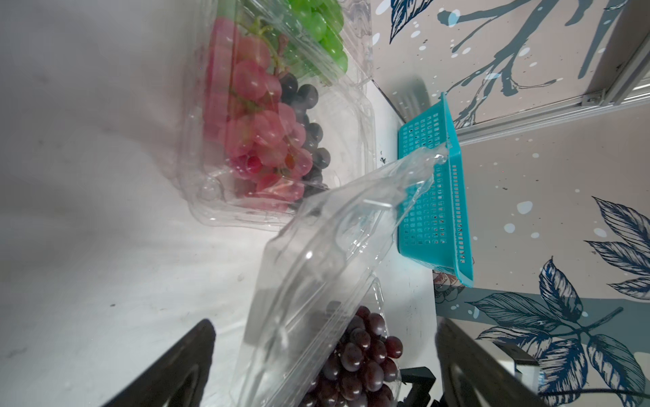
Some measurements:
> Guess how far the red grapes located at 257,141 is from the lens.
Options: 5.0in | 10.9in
5.0in
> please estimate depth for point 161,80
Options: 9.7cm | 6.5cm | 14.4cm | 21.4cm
14.4cm
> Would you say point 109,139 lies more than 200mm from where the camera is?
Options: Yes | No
No
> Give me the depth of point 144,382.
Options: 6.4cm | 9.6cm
6.4cm
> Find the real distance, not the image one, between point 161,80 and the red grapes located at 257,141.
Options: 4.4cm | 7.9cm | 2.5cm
7.9cm
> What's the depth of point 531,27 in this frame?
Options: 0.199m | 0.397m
0.397m
